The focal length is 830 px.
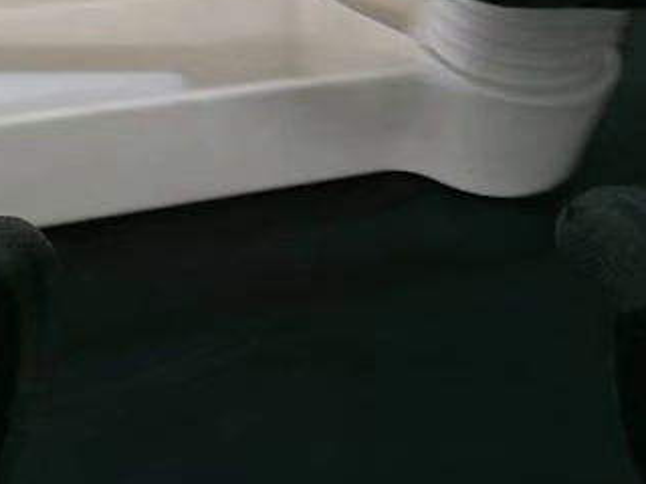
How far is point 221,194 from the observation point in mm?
213

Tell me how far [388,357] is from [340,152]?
0.057 meters

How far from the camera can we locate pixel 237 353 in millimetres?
187

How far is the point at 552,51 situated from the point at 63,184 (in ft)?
0.413

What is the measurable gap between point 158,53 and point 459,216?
9.6 centimetres

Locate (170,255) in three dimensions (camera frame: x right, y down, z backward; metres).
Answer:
(-0.038, 0.003, -0.204)

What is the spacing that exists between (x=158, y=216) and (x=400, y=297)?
0.065 metres

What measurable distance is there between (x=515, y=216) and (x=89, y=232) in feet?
0.376

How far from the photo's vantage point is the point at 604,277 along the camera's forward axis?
0.308ft

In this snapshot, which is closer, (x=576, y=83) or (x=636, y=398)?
(x=636, y=398)

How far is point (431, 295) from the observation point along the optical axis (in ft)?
0.677

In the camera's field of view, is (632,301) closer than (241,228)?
Yes

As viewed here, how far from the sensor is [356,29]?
9.03 inches

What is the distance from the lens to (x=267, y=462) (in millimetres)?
170

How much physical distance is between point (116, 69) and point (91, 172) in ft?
0.139

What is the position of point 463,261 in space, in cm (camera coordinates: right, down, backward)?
(3.5, 0.5, -21.6)

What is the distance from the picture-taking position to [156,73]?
22.0 cm

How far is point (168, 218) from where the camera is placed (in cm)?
21.3

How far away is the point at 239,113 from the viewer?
19.8 cm

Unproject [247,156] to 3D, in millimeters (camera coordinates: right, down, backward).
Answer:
(-19, -22, -207)

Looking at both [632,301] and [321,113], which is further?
[321,113]
